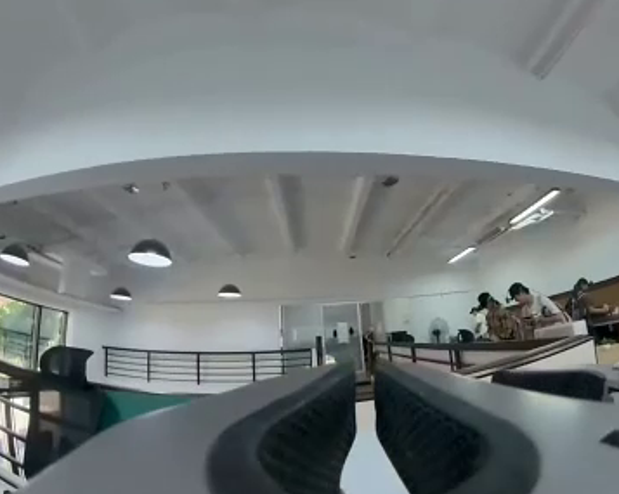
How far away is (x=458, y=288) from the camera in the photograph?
201.43 inches

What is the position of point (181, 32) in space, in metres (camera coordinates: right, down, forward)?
(-1.193, -1.830, 1.824)

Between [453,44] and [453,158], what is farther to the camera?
[453,44]

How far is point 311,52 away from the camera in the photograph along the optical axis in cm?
167.3

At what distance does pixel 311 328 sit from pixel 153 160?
486.2 cm

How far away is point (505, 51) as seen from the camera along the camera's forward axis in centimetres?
170.9

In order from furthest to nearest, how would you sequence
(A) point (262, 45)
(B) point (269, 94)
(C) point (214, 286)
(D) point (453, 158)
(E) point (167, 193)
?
(C) point (214, 286) > (E) point (167, 193) > (A) point (262, 45) > (B) point (269, 94) > (D) point (453, 158)

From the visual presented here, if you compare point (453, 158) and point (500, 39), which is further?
point (500, 39)

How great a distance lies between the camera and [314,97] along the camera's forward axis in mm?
1493

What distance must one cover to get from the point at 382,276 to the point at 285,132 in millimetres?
4758

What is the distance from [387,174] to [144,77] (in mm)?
1913

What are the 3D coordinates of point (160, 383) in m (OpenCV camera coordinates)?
(-3.581, 3.175, 5.544)

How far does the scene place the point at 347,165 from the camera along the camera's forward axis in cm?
142.6

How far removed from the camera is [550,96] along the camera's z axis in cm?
163.4

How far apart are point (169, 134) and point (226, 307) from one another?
492.8 cm

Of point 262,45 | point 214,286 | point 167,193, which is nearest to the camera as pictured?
point 262,45

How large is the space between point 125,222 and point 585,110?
7131mm

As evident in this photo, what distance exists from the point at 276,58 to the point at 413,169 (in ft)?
4.18

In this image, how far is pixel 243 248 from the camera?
5.93 metres

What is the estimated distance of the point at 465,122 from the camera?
56.81 inches

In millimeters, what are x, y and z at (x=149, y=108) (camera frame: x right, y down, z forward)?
(-1068, -880, 1501)

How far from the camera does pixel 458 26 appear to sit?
1635 mm

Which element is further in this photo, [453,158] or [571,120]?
[571,120]
